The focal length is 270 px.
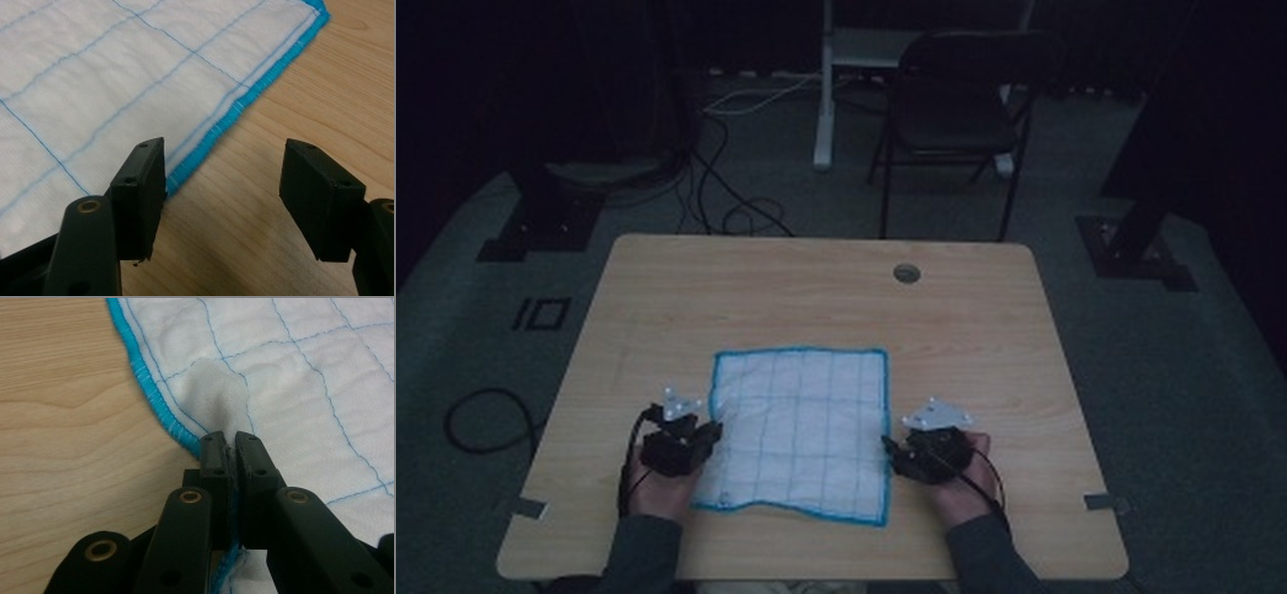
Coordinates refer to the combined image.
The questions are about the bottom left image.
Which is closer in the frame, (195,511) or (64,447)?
(195,511)

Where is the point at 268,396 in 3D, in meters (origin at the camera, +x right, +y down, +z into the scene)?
(0.036, -0.025, 0.131)

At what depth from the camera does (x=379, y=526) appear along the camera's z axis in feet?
0.353

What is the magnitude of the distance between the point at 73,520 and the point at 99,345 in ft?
0.283

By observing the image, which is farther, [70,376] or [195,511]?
[70,376]

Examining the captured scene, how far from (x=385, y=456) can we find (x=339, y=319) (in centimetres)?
9.2

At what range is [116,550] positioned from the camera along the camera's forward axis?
59mm

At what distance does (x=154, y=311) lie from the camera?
146mm

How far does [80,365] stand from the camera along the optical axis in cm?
12.8

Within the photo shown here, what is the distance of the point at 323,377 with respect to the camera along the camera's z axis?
0.142 m

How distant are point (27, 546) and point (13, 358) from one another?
87 mm

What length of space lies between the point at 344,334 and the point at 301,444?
86mm

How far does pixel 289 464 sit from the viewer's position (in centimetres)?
10.7

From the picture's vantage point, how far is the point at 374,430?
0.429ft

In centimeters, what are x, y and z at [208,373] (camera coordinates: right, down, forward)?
(0.5, -3.2, 11.7)

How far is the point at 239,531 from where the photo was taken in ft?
0.276

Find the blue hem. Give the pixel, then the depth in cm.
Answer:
(158, 399), 12.4 cm

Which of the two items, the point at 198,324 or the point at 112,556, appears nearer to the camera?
the point at 112,556
